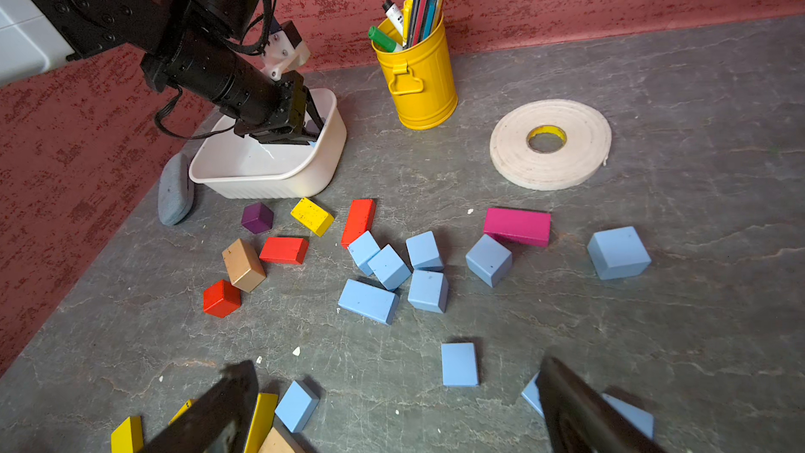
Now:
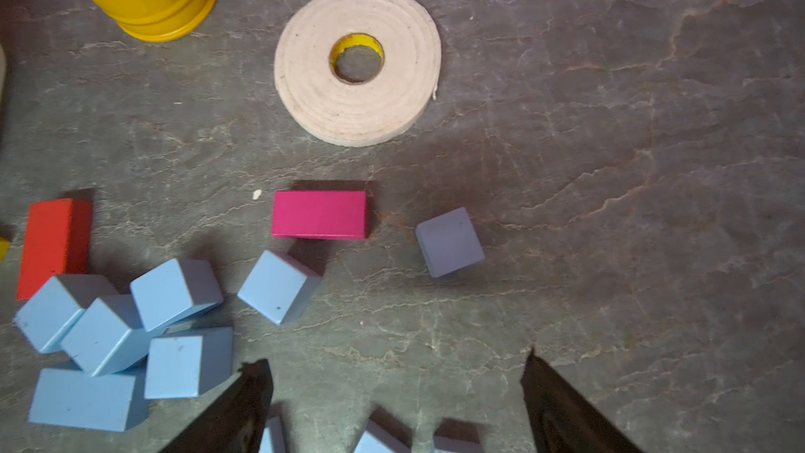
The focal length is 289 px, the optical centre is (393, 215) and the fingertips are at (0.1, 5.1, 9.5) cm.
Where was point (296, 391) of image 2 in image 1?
[488, 333]
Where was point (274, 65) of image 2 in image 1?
[490, 141]
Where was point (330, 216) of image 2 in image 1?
[524, 226]
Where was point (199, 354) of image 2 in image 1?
[440, 283]
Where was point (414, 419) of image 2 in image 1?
[582, 377]
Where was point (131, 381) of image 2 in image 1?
[392, 296]
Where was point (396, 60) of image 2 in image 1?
[575, 140]
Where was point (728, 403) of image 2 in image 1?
out of view
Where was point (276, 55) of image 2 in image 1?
[491, 136]
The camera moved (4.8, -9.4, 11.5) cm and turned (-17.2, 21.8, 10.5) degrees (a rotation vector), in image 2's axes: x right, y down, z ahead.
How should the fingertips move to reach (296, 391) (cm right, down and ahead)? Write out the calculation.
Same point in image 1: (488, 333)
Lens distortion: small
Without the rotation = (488, 333) rotated by (17.2, -21.8, -10.5) degrees = (382, 229)
Disparity in y = 229 − 391 = -162 px
Pixels from centre = 229 − 215 = 14 px
Depth = (focal length × move down − pixels from centre × move ahead) ÷ disparity = (289 × (-9.4) − 14 × 11.5) ÷ (-162) = (-2716.6 − 161) ÷ (-162) = -2877.6 ÷ (-162) = 17.8 cm
Right of the camera ≈ -6.0 cm
Down from the camera ≈ 10.1 cm
From the fingertips = (right, down, depth) − fingertips = (-6.0, 10.1, 17.8) − (0.1, 5.1, 9.5) = (-6.1, 5.0, 8.3) cm
If I closed now, would that point be between the fingertips? no
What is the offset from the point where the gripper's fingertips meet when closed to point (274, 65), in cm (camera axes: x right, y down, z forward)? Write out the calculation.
Same point in image 1: (490, 141)
Lens distortion: small
Without the rotation = (490, 141) rotated by (17.2, -21.8, -10.5) degrees = (357, 35)
Disparity in x = 357 − 274 = 83 px
Pixels from centre = 357 − 393 = -36 px
Depth = (focal length × move right − pixels from centre × move ahead) ÷ disparity = (289 × 4.8 − (-36) × 11.5) ÷ 83 = (1387.2 − (-414)) ÷ 83 = 1801.2 ÷ 83 = 21.7 cm
Right of the camera ≈ -8.9 cm
Down from the camera ≈ -10.5 cm
From the fingertips = (right, down, depth) − fingertips = (-8.9, -10.5, 21.7) − (0.1, 5.1, 9.5) = (-9.0, -15.6, 12.2) cm
If I closed now, would that point be between the fingertips? no
